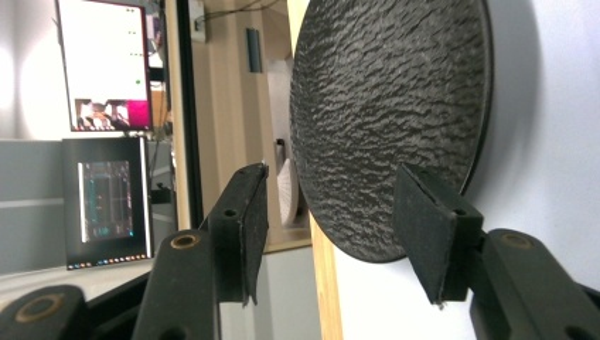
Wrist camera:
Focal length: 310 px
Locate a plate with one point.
(389,106)
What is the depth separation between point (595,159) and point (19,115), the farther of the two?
256.7 centimetres
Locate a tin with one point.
not found
